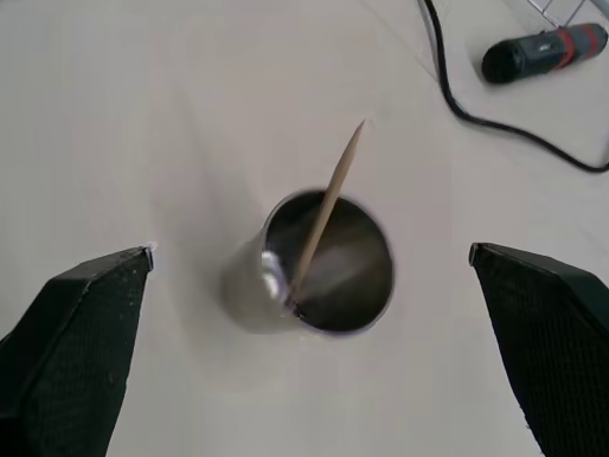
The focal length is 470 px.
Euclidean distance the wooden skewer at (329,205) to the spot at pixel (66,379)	14.7 cm
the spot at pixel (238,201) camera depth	27.8 cm
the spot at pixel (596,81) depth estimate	47.3 cm
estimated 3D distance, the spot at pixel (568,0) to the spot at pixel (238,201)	44.1 cm
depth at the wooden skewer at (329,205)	20.0 cm
